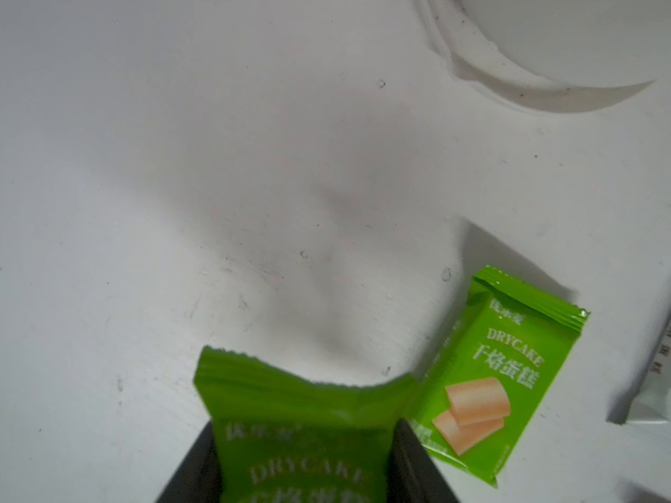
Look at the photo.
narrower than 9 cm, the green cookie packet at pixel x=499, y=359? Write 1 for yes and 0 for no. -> 1
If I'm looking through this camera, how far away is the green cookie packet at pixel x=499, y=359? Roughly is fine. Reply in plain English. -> Estimated at 14 cm.
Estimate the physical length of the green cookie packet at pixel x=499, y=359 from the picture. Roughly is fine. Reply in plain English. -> I'd put the green cookie packet at pixel x=499, y=359 at 8 cm.
